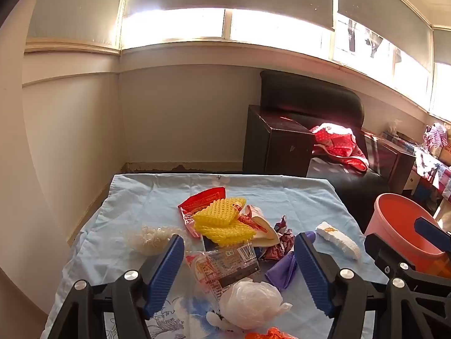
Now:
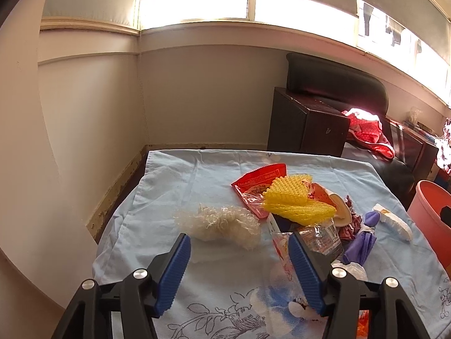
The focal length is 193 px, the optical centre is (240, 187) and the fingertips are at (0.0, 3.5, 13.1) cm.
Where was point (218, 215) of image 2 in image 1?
[154, 234]
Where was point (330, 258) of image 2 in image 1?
[237, 277]
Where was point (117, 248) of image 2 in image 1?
[78, 257]
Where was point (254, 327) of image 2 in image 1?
[174, 328]
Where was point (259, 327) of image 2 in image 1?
[178, 329]
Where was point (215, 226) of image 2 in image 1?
[150, 244]
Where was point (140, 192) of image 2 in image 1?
[103, 212]
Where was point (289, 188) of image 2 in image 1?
[216, 212]
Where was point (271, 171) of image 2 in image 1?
[212, 194]
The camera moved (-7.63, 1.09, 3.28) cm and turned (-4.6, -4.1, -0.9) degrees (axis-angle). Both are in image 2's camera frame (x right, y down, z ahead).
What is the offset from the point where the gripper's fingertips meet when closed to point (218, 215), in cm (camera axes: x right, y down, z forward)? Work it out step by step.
In image 1: (154, 234)
Lens distortion: too large to triangulate
Estimated depth ≈ 21.7 cm
Right of the camera = (x - centre x) * depth / focal length = (218 - 240) * 21.7 / 193 = -2.5 cm
Down from the camera = (y - centre y) * depth / focal length = (215 - 187) * 21.7 / 193 = 3.1 cm
From the fingertips = (right, down, depth) - fingertips = (-2.5, 3.1, 21.7) - (0.0, 3.5, 13.1) = (-2.5, -0.4, 8.6) cm
Would closing now pinch that exact spot? no
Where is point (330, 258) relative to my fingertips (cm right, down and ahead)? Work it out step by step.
In image 1: (237, 277)
Lens distortion: too large to triangulate
Estimated depth ≈ 16.0 cm
Right of the camera ≈ 8.5 cm
Down from the camera ≈ 6.7 cm
From the fingertips = (right, down, depth) - fingertips = (8.5, 6.7, 16.0) - (0.0, 3.5, 13.1) = (8.5, 3.2, 2.9) cm
Would closing now pinch that exact spot? no
